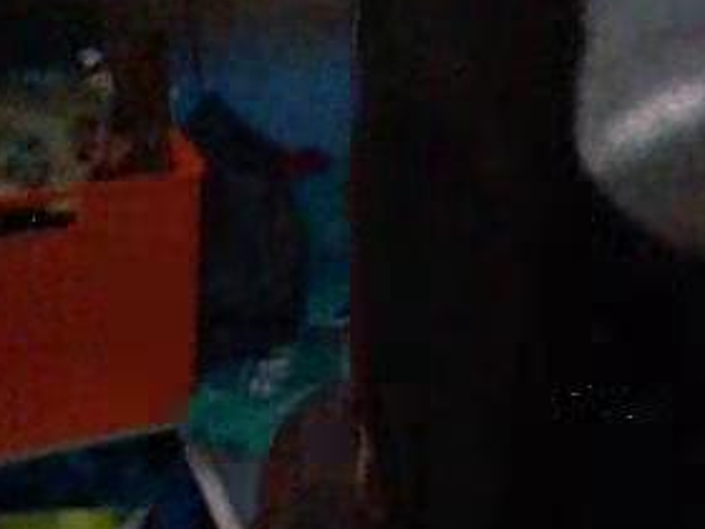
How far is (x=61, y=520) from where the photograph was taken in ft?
2.774

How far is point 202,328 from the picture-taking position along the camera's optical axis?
813mm

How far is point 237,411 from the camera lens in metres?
0.800

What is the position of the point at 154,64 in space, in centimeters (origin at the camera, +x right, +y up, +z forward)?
(-16.2, 16.3, 89.0)

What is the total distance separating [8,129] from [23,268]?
15.8 centimetres

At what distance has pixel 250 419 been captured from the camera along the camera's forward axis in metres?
0.800

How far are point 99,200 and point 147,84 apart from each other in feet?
0.684

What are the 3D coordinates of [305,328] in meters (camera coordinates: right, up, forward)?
(-0.038, -0.055, 0.863)

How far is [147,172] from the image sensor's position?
79.3 centimetres

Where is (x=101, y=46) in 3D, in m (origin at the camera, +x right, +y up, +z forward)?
(-0.219, 0.189, 0.951)

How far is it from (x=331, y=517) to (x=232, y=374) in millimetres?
764

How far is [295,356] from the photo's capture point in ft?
2.747

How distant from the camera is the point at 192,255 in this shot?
747mm

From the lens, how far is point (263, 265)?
2.671 feet

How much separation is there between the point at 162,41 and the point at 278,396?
13.46 inches

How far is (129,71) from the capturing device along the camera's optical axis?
0.904 m
